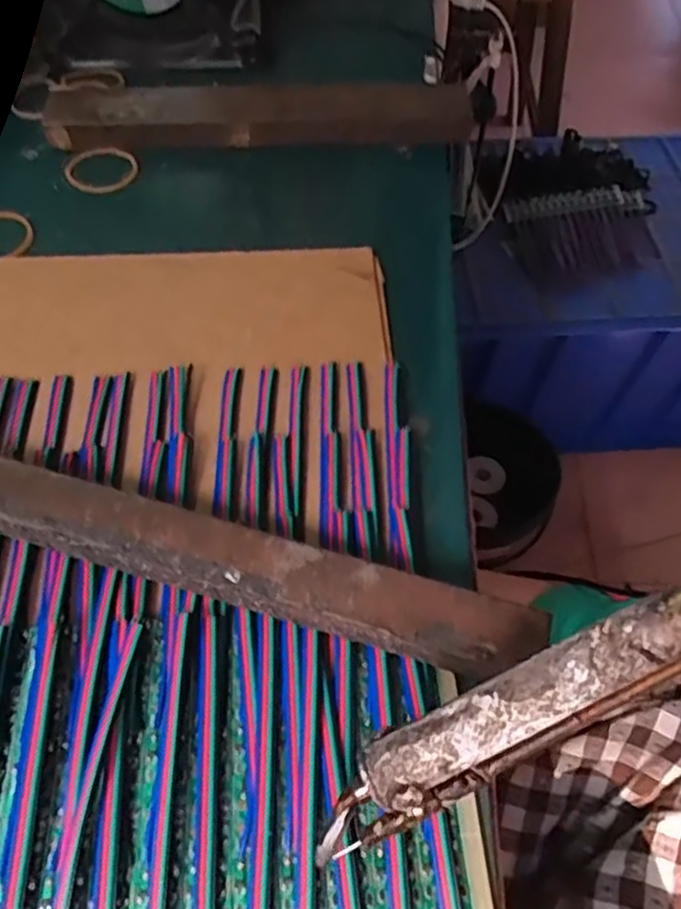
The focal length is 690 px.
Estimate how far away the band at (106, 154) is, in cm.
33.0
